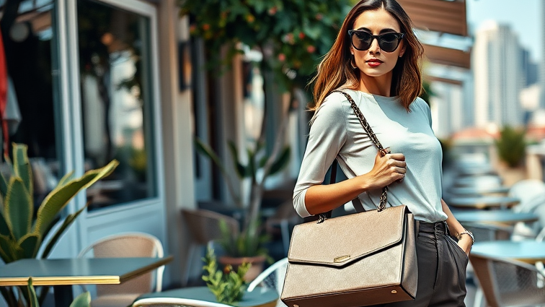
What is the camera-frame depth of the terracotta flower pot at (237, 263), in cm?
623.4
